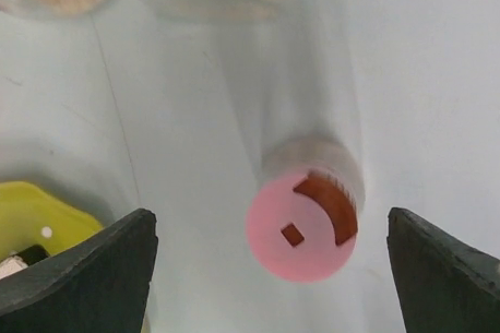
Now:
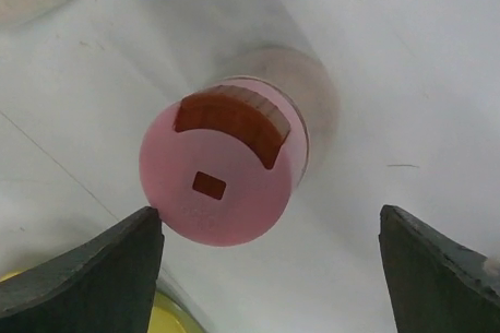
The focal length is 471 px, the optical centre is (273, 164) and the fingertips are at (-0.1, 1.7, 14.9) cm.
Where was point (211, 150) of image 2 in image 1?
[307, 214]
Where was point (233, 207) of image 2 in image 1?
[299, 256]
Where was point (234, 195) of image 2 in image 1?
[304, 249]
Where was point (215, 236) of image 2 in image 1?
[279, 268]
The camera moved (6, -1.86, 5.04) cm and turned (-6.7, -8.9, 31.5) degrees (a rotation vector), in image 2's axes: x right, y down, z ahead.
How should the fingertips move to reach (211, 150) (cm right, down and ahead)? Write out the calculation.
In image 1: (307, 214)
Lens distortion: small
With the camera's turn undone = (307, 214) rotated by (6.7, 8.9, -31.5) degrees = (385, 116)
Disparity in x = 385 - 211 = 174 px
Pixels from centre = 385 - 273 = 112 px
Depth = (focal length × move right - pixels from centre × move ahead) / disparity = (471 × 6 - 112 × 5.04) / 174 = (2826 - 564.48) / 174 = 2261.52 / 174 = 13.0 cm
Right of the camera = (x - centre x) × depth / focal length = (211 - 273) × 13.0 / 471 = -1.7 cm
Down from the camera = (y - centre y) × depth / focal length = (150 - 164) × 13.0 / 471 = -0.4 cm
Offset = (right, down, depth) - fingertips = (-1.7, -0.4, 13.0) - (-0.1, 1.7, 14.9) = (-1.6, -2.1, -1.9) cm
If I closed now, would that point be between the fingertips? no
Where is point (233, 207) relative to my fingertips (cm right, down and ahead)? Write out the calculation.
In image 1: (299, 256)
Lens distortion: small
With the camera's turn undone = (299, 256) rotated by (6.7, 8.9, -31.5) degrees = (400, 157)
Disparity in x = 400 - 233 = 167 px
Pixels from centre = 400 - 273 = 127 px
Depth = (focal length × move right - pixels from centre × move ahead) / disparity = (471 × 6 - 127 × 5.04) / 167 = (2826 - 640.08) / 167 = 2185.92 / 167 = 13.1 cm
Right of the camera = (x - centre x) × depth / focal length = (233 - 273) × 13.1 / 471 = -1.1 cm
Down from the camera = (y - centre y) × depth / focal length = (207 - 164) × 13.1 / 471 = 1.2 cm
Offset = (right, down, depth) - fingertips = (-1.1, 1.2, 13.1) - (-0.1, 1.7, 14.9) = (-1.0, -0.5, -1.8) cm
If I closed now, would that point be between the fingertips? maybe
